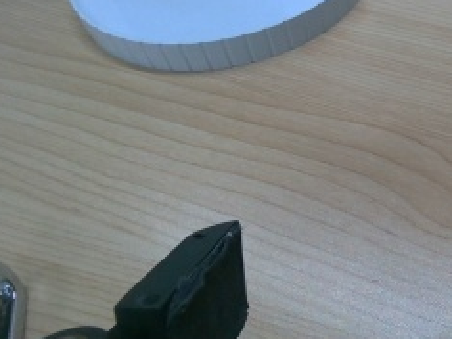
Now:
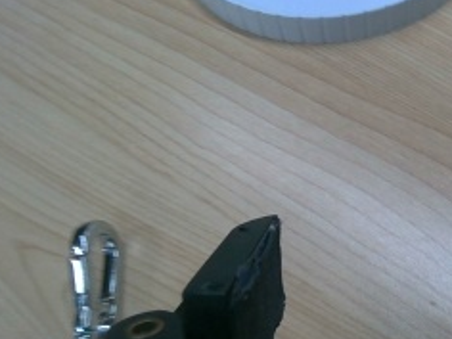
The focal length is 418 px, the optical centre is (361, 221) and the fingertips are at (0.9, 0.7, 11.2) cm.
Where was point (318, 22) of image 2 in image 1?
[221, 45]
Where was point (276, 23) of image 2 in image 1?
[181, 55]
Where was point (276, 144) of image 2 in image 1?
[192, 161]
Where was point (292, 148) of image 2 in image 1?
[209, 162]
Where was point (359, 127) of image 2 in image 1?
[274, 132]
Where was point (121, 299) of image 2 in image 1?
out of view
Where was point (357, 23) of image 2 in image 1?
[259, 42]
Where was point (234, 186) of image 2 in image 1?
[150, 208]
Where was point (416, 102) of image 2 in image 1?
[328, 101]
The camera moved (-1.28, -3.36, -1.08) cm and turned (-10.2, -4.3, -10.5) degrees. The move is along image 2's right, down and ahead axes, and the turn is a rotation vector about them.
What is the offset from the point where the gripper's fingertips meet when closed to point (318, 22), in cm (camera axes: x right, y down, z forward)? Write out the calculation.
Match in image 1: (221, 45)
Lens distortion: small
Without the rotation = (221, 45) rotated by (10.2, 4.3, 10.5) degrees = (287, -68)
Disparity in y = -68 - 22 = -90 px
Pixels from centre = -68 - 221 = -289 px
Depth = (focal length · move down - pixels from centre · move ahead) / disparity = (418 · (-3.36) - (-289) · (-1.08)) / (-90) = (-1404.48 - 312.12) / (-90) = -1716.6 / (-90) = 19.1 cm
Right of the camera = (x - centre x) · depth / focal length = (318 - 361) · 19.1 / 418 = -2.0 cm
Down from the camera = (y - centre y) · depth / focal length = (22 - 221) · 19.1 / 418 = -9.1 cm
Offset = (right, down, depth) - fingertips = (-2.0, -9.1, 19.1) - (0.9, 0.7, 11.2) = (-2.9, -9.8, 7.9) cm
Between the fingers? no
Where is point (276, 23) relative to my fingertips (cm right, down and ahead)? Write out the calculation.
Match in image 1: (181, 55)
Lens distortion: small
Without the rotation = (181, 55) rotated by (10.2, 4.3, 10.5) degrees = (243, -63)
Disparity in y = -63 - 23 = -86 px
Pixels from centre = -63 - 221 = -284 px
Depth = (focal length · move down - pixels from centre · move ahead) / disparity = (418 · (-3.36) - (-284) · (-1.08)) / (-86) = (-1404.48 - 306.72) / (-86) = -1711.2 / (-86) = 19.9 cm
Right of the camera = (x - centre x) · depth / focal length = (276 - 361) · 19.9 / 418 = -4.0 cm
Down from the camera = (y - centre y) · depth / focal length = (23 - 221) · 19.9 / 418 = -9.4 cm
Offset = (right, down, depth) - fingertips = (-4.0, -9.4, 19.9) - (0.9, 0.7, 11.2) = (-4.9, -10.1, 8.7) cm
Between the fingers? no
